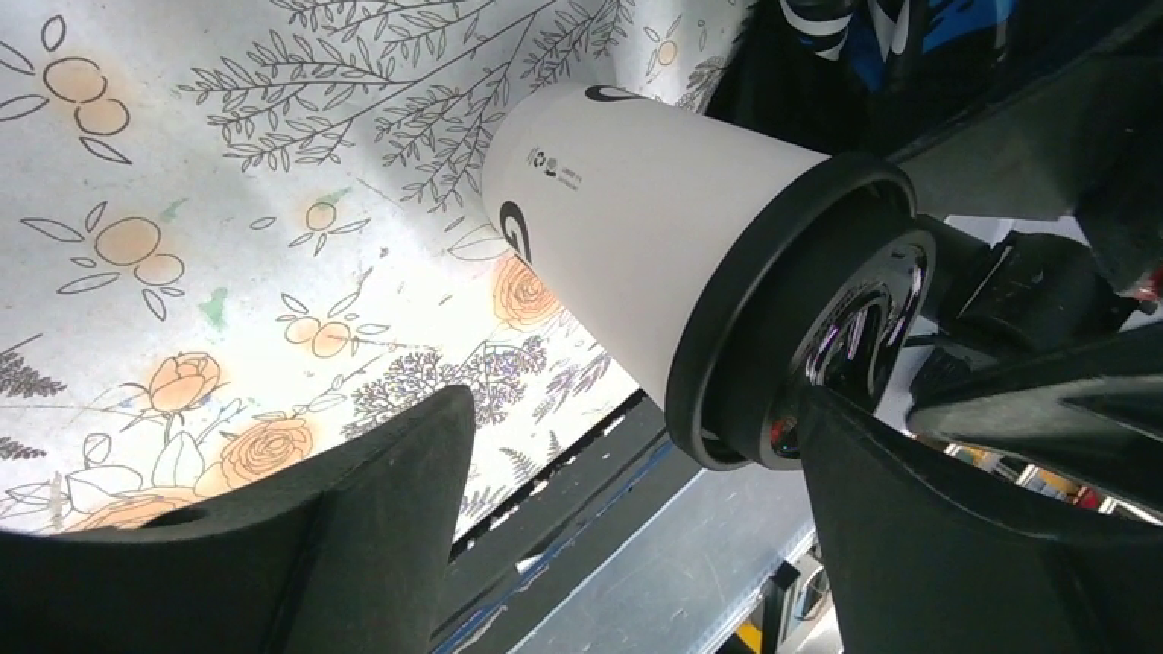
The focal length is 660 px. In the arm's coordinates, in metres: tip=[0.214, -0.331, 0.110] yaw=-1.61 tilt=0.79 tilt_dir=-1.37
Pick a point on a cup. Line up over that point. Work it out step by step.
Cup: pixel (639, 233)
Spot straight below the gripper: (638, 390)
Offset right in the image: about 0.019 m
Offset up in the image: about 0.025 m
Image right, in the arm's axes = (cos(yaw), sin(yaw)) = (cos(-1.61), sin(-1.61)) = (-0.039, -0.999)
Image up, in the arm's axes = (-sin(yaw), cos(yaw)) = (0.999, -0.039)
Move = offset right * image right + offset up * image up = 0.019 * (-0.039, -0.999) + 0.025 * (0.999, -0.039) = (0.024, -0.020) m
Goal = tip + move = (0.214, -0.331) + (0.024, -0.020) = (0.238, -0.351) m
Length of the move = sqrt(0.024^2 + (-0.020)^2) = 0.031 m
Already lined up (within 0.02 m)? 0.031 >= 0.02, so no
